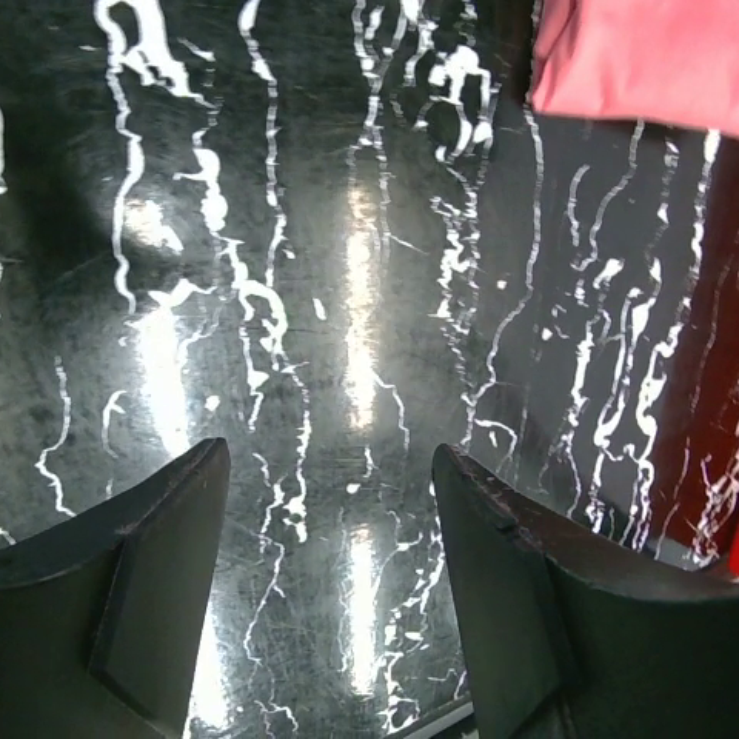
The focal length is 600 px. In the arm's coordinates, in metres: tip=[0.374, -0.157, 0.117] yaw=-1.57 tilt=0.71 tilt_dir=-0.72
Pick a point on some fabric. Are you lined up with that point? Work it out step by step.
Fabric: pixel (738, 68)
Where the gripper would land, going straight down: (200, 343)
Offset right in the image ≈ 0.228 m
Offset up in the image ≈ 0.108 m
Image right, in the arm's axes = (cos(yaw), sin(yaw)) = (cos(-1.57), sin(-1.57)) = (0.001, -1.000)
Image up, in the arm's axes = (-sin(yaw), cos(yaw)) = (1.000, 0.001)
Move = offset right × image right + offset up × image up = 0.228 × (0.001, -1.000) + 0.108 × (1.000, 0.001) = (0.108, -0.228) m
Target = tip + move = (0.374, -0.157) + (0.108, -0.228) = (0.482, -0.385) m
Distance to move = √(0.108² + (-0.228)²) = 0.252 m
Lined up (within 0.02 m)? 0.252 ≥ 0.02, so no
